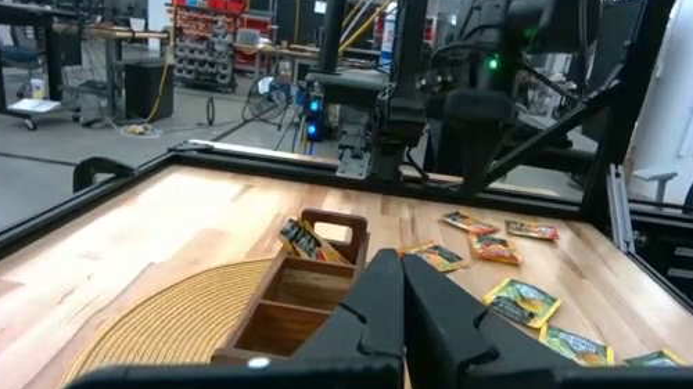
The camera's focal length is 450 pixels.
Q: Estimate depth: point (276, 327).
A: Approx. 351 mm.
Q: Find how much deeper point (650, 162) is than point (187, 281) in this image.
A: Approx. 2986 mm.
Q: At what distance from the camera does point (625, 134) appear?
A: Approx. 735 mm.
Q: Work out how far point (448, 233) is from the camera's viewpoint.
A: Approx. 770 mm.
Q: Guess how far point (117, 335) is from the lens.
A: Approx. 419 mm.
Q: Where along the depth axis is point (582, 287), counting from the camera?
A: Approx. 646 mm.
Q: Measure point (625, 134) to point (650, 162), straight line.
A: Approx. 3409 mm.
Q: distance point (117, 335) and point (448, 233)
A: Approx. 526 mm.
